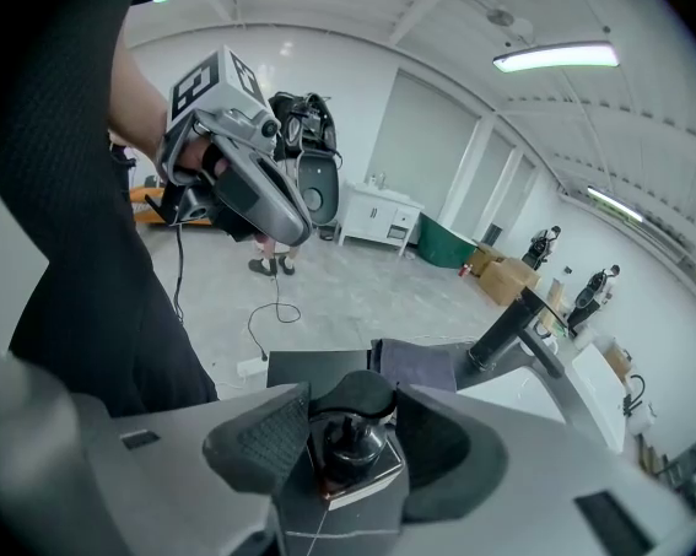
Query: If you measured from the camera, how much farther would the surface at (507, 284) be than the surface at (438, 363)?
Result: Approx. 1.93 metres
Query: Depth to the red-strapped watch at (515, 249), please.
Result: I don't see the red-strapped watch anywhere in the frame.
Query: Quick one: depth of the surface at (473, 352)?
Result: Approx. 0.32 metres
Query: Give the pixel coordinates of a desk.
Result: (296, 371)
